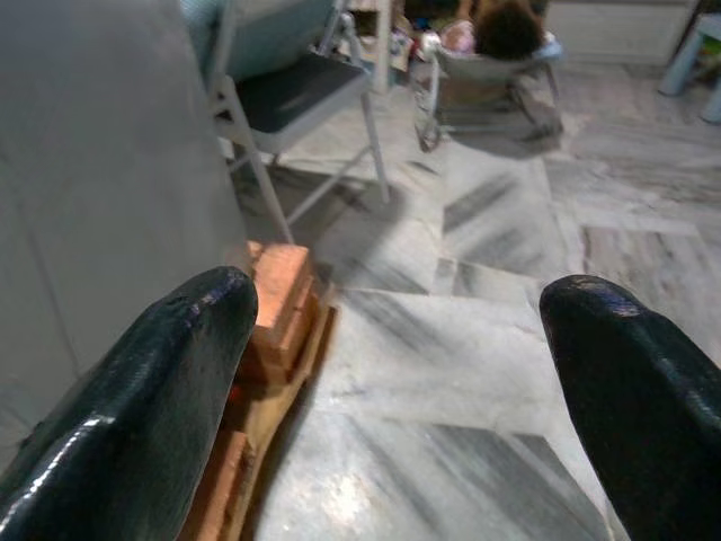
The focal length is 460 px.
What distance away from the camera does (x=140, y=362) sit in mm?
63

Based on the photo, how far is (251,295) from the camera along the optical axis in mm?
103

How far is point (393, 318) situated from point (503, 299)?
0.263 m

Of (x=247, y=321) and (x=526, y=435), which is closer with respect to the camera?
(x=247, y=321)

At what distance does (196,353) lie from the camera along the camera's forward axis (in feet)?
0.238

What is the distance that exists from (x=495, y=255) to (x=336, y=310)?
0.440 metres

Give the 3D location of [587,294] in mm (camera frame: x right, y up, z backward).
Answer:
(43, -6, -86)

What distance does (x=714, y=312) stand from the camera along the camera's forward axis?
103.2 centimetres

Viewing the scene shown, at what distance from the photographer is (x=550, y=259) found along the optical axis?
3.795 ft

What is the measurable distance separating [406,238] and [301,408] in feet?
1.779

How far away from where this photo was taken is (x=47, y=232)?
14.42 inches

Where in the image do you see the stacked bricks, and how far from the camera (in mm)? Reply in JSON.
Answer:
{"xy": [276, 298], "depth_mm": 827}

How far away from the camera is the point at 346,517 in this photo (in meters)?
0.748

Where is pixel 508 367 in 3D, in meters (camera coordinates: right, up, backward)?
(0.307, -0.214, -0.938)

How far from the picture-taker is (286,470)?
79.8 cm

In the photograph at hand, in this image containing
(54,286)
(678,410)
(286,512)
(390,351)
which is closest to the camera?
(678,410)

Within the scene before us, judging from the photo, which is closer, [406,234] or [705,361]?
[705,361]

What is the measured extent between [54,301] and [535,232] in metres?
1.129
